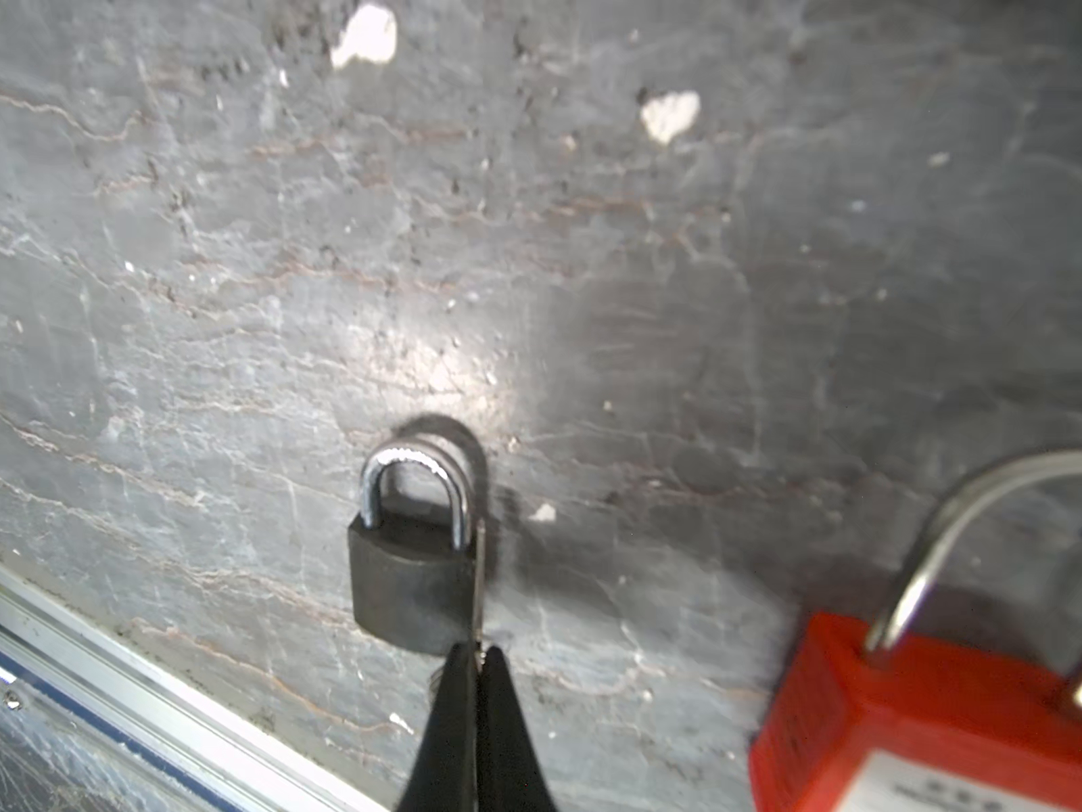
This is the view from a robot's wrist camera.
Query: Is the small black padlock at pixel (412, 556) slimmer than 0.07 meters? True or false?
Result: true
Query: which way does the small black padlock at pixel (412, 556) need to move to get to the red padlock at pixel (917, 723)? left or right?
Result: right
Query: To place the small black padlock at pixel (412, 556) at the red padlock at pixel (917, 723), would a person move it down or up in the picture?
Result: down
